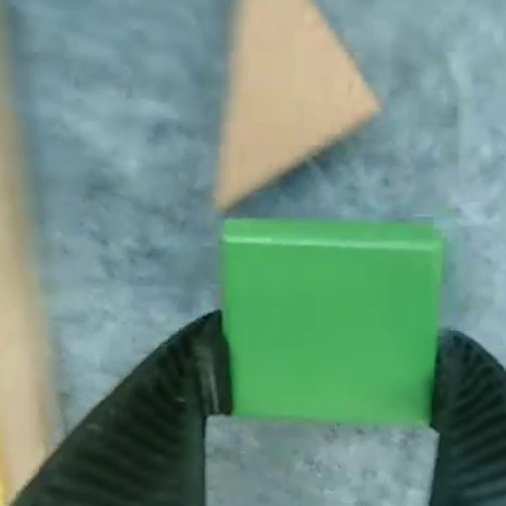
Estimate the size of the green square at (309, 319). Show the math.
Physical size ≈ 3.6 cm
Edge pixels: (223, 316), (436, 325)
Apparent size = √((436 − 223)² + (325 − 316)²) = 213 px
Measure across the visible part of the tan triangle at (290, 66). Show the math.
Physical size ≈ 2.0 cm
Edge pixels: (232, 60), (360, 74)
Apparent size = √((360 − 232)² + (74 − 60)²) = 129 px
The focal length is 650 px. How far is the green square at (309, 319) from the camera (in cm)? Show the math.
Depth = focal length × physical size / apparent size = 650 × 3.6 / 213 = 11.0 cm
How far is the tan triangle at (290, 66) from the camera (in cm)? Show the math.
Depth = focal length × physical size / apparent size = 650 × 2.0 / 129 = 10.1 cm
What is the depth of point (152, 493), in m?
0.08
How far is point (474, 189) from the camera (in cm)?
11.7
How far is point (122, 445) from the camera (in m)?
0.09
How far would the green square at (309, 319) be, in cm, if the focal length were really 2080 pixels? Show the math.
Depth = focal length × physical size / apparent size = 2080 × 3.6 / 213 = 35.2 cm
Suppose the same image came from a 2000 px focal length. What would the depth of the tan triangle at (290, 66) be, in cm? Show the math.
Depth = focal length × physical size / apparent size = 2000 × 2.0 / 129 = 31.0 cm
